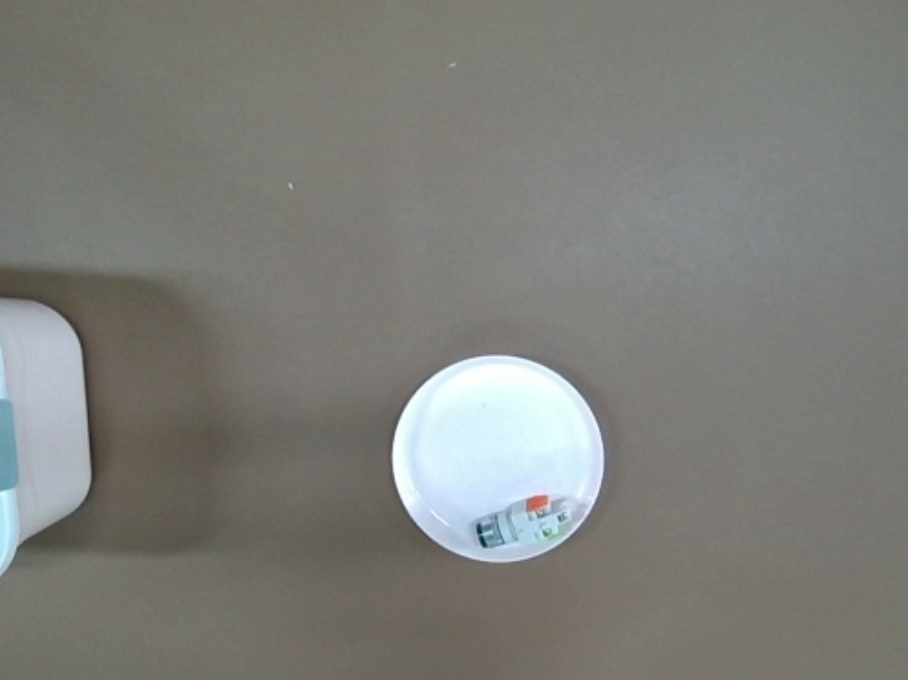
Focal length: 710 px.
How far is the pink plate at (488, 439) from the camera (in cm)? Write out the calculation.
Actual size ≈ 18.5 cm
Edge pixels: (423, 384), (573, 534)
Size in pixels = √((573 - 423)² + (534 - 384)²) = 212 px
Depth = focal length × actual size / size in pixels = 710 × 18.5 / 212 = 62.0 cm
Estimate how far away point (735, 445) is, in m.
0.626
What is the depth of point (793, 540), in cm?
64.1
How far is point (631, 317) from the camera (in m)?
0.608
